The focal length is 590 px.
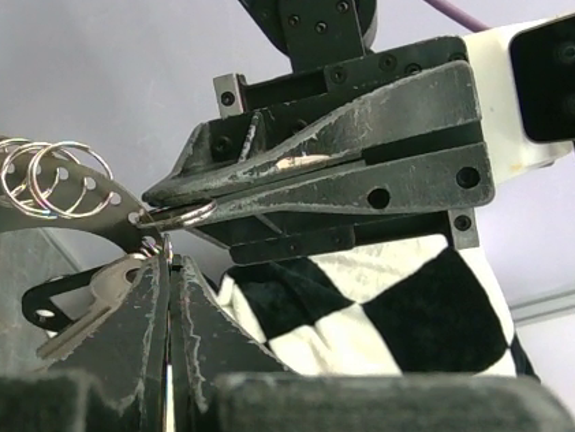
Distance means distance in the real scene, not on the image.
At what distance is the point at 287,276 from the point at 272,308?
2.09 inches

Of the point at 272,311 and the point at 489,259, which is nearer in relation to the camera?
the point at 272,311

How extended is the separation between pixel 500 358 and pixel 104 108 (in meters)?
0.598

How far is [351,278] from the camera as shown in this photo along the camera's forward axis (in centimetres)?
78.0

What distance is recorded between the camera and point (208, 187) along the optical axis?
17.1 cm

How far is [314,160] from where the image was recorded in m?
0.194

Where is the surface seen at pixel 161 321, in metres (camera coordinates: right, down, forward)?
(-0.022, 0.018, 0.099)

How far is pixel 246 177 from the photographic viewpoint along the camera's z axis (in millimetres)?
178

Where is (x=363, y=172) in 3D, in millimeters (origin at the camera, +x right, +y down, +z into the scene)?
(24, -14, 203)

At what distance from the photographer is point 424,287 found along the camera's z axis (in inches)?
30.44

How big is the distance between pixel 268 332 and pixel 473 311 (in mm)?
258

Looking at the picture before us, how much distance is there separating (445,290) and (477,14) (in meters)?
0.326

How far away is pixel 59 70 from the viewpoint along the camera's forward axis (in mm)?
688

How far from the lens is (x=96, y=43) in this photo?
26.56 inches

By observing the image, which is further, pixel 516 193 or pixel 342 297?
pixel 516 193

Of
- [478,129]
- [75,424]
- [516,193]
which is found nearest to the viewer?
[75,424]

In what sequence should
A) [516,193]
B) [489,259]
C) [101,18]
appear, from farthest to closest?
1. [489,259]
2. [516,193]
3. [101,18]

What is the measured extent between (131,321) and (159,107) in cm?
67.2

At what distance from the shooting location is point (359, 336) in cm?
74.9

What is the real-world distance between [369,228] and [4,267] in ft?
1.794

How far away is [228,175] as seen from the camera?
0.577ft

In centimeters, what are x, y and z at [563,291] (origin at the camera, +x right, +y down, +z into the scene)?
(40.2, 11.2, 97.0)

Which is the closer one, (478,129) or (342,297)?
(478,129)
